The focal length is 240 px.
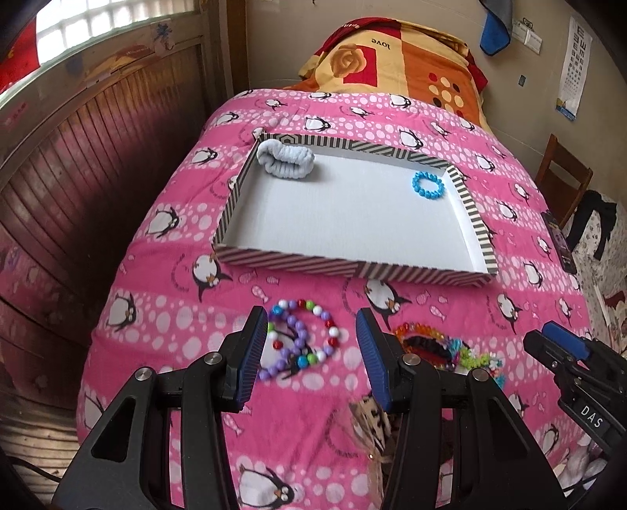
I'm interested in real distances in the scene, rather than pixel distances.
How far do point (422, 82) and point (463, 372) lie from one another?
67.6 centimetres

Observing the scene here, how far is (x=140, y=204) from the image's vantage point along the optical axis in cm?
43.4

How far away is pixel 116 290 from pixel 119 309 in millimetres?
32

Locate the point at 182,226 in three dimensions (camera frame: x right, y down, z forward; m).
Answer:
(-0.164, -0.039, 0.278)

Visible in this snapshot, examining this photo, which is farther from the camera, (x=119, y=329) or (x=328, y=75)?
(x=328, y=75)

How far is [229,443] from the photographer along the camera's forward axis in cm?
15.7

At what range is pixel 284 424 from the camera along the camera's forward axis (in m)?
0.173

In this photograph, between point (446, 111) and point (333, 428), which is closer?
point (333, 428)

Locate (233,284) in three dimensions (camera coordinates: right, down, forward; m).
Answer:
(-0.081, 0.029, 0.245)

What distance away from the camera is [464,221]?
30.7cm

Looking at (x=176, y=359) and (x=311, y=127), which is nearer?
(x=176, y=359)

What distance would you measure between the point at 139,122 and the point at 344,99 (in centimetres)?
45.9

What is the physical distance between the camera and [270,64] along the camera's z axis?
0.644 metres

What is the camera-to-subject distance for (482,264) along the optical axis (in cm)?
25.6

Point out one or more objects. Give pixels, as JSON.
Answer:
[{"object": "blue bracelet", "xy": [427, 184]}]

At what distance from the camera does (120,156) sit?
0.322m

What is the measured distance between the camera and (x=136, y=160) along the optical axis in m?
0.378

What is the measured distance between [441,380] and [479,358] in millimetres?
201
